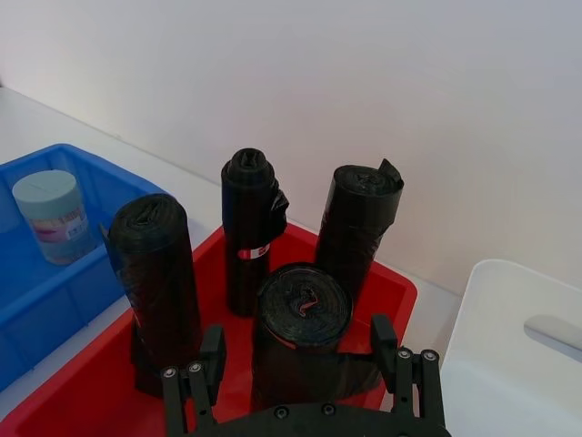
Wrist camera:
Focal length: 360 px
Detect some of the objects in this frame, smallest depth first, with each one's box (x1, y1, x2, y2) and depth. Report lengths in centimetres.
- black garbage bag roll: [252, 263, 379, 410]; 15.8 cm
- black garbage bag roll: [104, 194, 202, 375]; 17.7 cm
- black garbage bag roll: [316, 159, 404, 304]; 23.1 cm
- red plastic bin: [0, 225, 416, 437]; 23.4 cm
- black garbage bag roll: [221, 148, 288, 316]; 24.7 cm
- blue plastic bin: [0, 144, 163, 391]; 25.6 cm
- plastic jar: [12, 170, 95, 265]; 30.8 cm

